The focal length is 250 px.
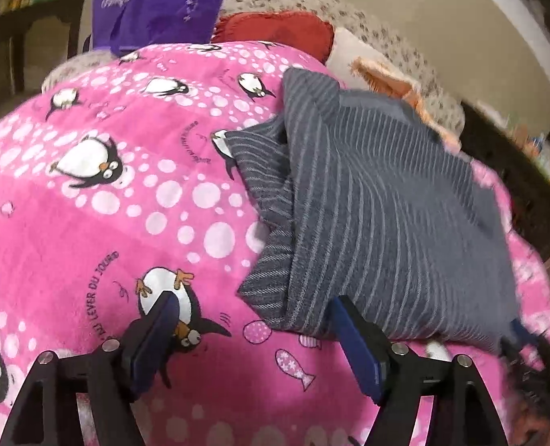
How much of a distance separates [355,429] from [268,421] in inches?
2.01

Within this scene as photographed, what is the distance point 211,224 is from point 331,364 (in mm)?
105

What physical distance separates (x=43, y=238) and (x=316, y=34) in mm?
953

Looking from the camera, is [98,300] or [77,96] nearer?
[98,300]

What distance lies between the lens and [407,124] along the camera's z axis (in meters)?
0.277

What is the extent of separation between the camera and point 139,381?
56 mm

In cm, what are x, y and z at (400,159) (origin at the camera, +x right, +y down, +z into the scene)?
(16.0, -8.2, 27.7)

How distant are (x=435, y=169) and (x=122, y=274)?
0.356 meters

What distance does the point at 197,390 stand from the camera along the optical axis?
0.268 feet

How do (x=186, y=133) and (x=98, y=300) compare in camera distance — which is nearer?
(x=98, y=300)

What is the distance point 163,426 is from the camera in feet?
0.213

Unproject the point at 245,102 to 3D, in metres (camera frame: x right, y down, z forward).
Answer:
(-0.031, -0.134, 0.248)

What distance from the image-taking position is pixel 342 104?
0.283 meters

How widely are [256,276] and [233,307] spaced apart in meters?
0.019

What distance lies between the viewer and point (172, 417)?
69 millimetres

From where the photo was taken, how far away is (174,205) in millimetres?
139

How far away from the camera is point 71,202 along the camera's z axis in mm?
106

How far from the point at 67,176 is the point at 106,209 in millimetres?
43

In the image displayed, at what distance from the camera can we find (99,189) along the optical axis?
120 millimetres

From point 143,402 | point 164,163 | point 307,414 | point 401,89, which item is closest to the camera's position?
point 143,402

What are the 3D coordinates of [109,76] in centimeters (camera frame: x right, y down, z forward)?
(-18.8, -17.8, 20.2)

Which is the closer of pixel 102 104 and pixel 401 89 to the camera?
pixel 102 104

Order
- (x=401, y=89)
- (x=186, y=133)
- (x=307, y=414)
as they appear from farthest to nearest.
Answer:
(x=401, y=89)
(x=186, y=133)
(x=307, y=414)
